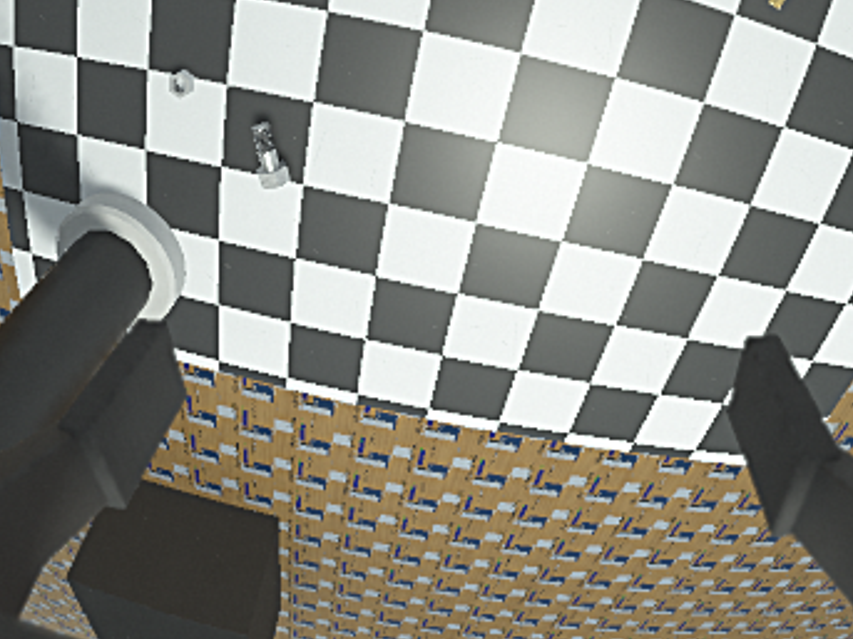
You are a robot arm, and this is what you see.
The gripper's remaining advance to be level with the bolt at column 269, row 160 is 23 centimetres.
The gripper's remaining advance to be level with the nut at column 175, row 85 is 24 centimetres.
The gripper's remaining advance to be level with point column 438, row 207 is 25 centimetres.
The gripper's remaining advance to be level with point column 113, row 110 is 24 centimetres.
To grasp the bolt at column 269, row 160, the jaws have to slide left.
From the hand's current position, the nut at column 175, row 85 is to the left.
